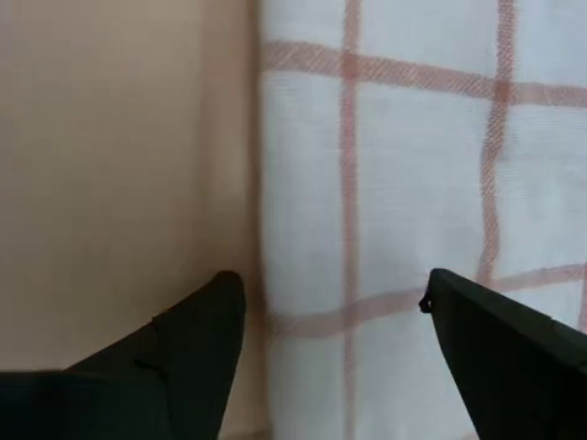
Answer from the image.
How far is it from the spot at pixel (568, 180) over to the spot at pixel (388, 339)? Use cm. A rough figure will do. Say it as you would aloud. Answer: Nine centimetres.
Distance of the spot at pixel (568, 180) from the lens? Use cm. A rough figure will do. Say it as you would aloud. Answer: Fourteen centimetres.
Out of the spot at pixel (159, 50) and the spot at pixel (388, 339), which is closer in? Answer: The spot at pixel (159, 50).
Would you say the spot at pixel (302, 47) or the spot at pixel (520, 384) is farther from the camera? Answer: The spot at pixel (302, 47).
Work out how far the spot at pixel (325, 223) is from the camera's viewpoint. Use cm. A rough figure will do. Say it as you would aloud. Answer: Eleven centimetres.
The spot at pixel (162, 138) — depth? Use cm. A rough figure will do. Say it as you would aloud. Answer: Nine centimetres.
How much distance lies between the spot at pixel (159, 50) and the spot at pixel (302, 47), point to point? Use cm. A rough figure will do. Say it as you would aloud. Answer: Four centimetres.
